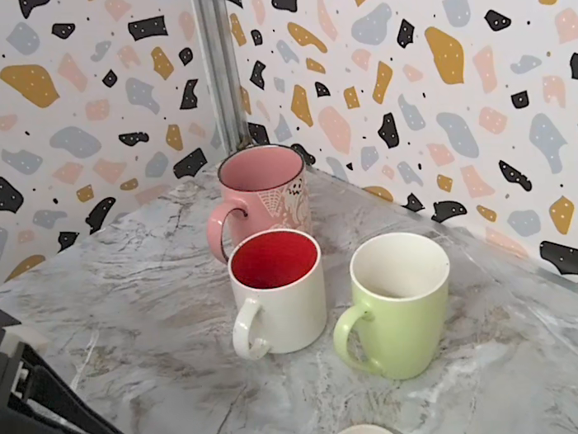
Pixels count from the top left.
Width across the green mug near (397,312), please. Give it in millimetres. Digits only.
79
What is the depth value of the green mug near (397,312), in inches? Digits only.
17.1
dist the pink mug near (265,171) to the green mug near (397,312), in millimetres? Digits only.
232
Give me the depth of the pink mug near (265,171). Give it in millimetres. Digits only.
582
